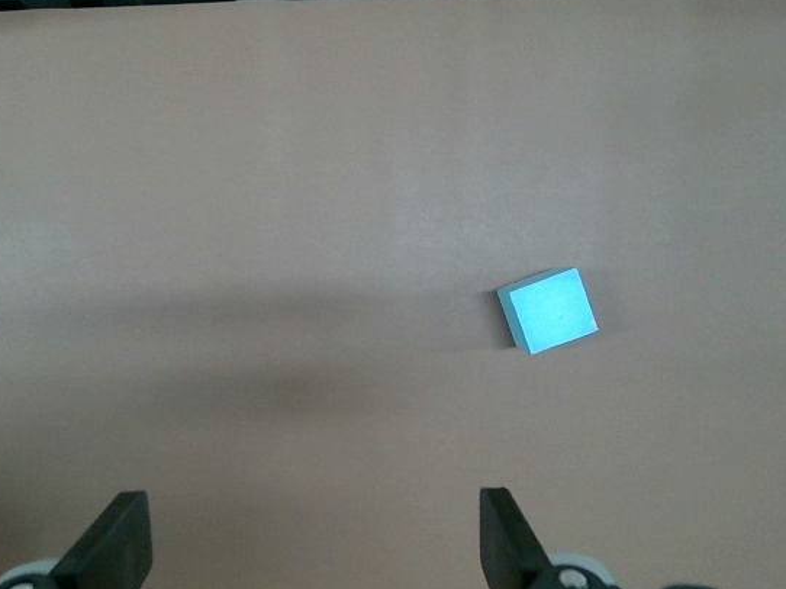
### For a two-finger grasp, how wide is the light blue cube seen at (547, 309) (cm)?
6.9

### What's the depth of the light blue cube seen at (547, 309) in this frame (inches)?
19.1

